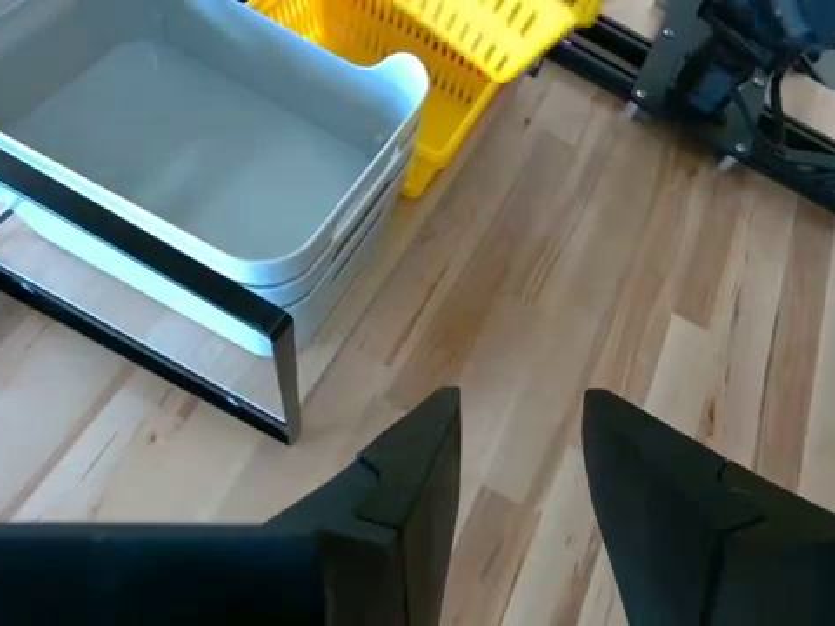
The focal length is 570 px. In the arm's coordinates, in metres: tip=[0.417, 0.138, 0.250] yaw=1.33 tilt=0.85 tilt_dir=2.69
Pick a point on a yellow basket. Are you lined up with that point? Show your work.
Yellow basket: pixel (362, 28)
Spot straight below the gripper: (399, 545)
Error right in the picture ≈ -0.056 m
Error up in the picture ≈ 0.352 m
Picture right, in the arm's axes = (cos(yaw), sin(yaw)) = (cos(1.33), sin(1.33)) = (0.238, 0.971)
Picture up, in the arm's axes = (-sin(yaw), cos(yaw)) = (-0.971, 0.238)
Move = error right · picture right + error up · picture up = -0.056 · (0.238, 0.971) + 0.352 · (-0.971, 0.238) = (-0.355, 0.029) m
New position = tip + move = (0.417, 0.138) + (-0.355, 0.029) = (0.062, 0.167) m
Distance to move = √((-0.355)² + 0.029²) = 0.356 m
Lined up (within 0.02 m)? 0.356 ≥ 0.02, so no
